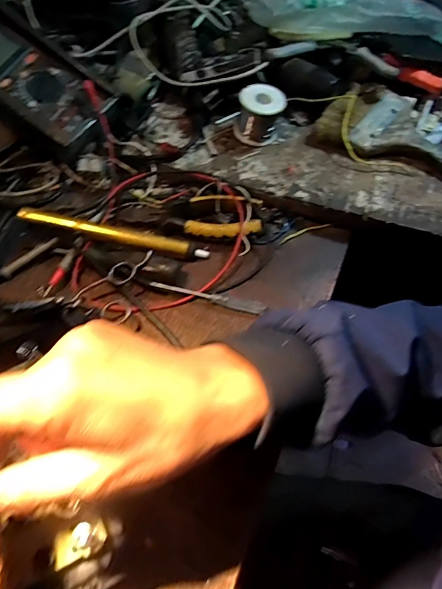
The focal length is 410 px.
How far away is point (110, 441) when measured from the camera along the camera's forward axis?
19.5 cm

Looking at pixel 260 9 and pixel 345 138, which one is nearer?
pixel 345 138

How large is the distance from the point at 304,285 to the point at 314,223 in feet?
0.282

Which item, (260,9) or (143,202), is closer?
(143,202)

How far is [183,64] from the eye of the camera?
529 millimetres

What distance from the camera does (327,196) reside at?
0.450 m

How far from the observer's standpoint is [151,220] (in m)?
0.453

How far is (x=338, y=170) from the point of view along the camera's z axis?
18.68 inches

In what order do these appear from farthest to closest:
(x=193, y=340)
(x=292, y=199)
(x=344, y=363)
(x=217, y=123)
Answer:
1. (x=217, y=123)
2. (x=292, y=199)
3. (x=193, y=340)
4. (x=344, y=363)

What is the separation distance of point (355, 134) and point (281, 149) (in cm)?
8.8

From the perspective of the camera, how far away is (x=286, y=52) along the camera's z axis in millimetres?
498

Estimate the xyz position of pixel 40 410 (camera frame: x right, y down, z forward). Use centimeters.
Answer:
(-8.1, 5.1, 18.7)

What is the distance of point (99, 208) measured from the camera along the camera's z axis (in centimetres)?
45.0

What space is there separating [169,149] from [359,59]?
28.2 cm

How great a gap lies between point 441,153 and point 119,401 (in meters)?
0.448

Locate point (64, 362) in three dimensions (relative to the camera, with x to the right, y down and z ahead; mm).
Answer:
(-72, 31, 190)

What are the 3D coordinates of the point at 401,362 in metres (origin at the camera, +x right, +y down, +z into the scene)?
(0.118, 0.044, 0.279)

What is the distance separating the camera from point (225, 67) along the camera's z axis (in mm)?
501

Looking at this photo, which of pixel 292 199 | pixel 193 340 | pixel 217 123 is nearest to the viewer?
pixel 193 340

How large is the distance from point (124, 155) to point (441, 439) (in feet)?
1.414

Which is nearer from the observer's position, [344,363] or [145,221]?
[344,363]

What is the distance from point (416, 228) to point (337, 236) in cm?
8.0

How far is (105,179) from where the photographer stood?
49.4cm
